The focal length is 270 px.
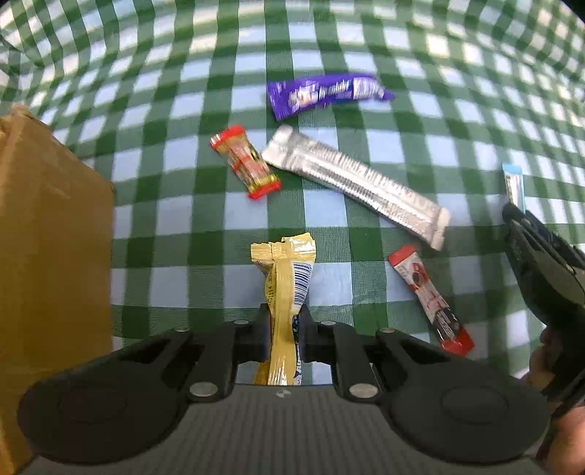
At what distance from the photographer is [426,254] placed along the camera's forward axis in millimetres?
181

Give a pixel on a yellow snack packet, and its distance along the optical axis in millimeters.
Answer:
[287, 278], 148 millimeters

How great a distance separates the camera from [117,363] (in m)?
0.062

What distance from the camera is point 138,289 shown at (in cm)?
18.1

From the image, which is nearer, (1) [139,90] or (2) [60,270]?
(2) [60,270]

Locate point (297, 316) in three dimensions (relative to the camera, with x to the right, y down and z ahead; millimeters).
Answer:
(6, 37, 136)

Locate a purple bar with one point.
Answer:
(325,93)

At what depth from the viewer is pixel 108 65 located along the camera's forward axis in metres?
0.247

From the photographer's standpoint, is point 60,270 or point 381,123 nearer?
point 60,270

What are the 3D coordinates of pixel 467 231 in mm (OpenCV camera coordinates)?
(148, -10, 186)

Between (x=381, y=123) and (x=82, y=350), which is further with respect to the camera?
(x=381, y=123)

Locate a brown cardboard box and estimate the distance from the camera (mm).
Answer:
(51, 256), 124 mm

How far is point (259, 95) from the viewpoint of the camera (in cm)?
21.7

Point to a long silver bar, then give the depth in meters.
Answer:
[355, 183], 0.191 meters

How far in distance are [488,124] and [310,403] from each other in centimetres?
31.2

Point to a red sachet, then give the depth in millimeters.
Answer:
(430, 300), 166 millimeters

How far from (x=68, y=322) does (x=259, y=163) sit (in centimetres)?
17.9

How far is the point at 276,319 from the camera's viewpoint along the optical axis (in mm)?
136

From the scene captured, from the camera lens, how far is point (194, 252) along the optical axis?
18.7 cm

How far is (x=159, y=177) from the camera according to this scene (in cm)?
20.3

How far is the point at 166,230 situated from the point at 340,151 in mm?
147

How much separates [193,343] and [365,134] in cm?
19.9

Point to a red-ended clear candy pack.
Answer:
[245,163]
